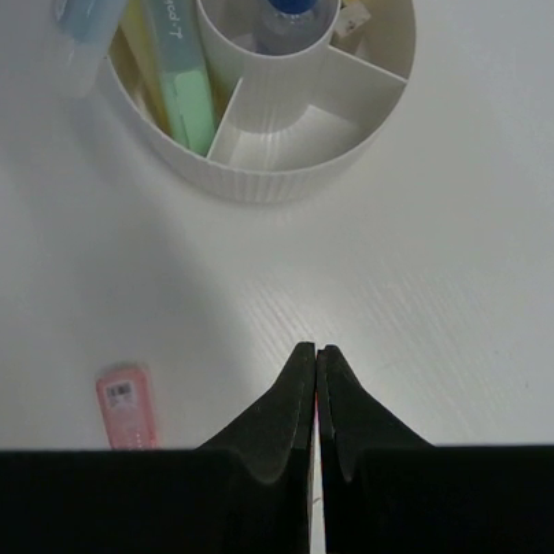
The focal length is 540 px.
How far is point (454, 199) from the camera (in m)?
0.356
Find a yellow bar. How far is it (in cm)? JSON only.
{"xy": [152, 69], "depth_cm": 24.0}
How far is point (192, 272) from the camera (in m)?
0.325
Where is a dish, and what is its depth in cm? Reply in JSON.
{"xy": [288, 177], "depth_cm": 25.7}
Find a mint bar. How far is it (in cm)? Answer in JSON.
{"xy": [181, 61], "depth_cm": 23.0}
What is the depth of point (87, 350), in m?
0.312
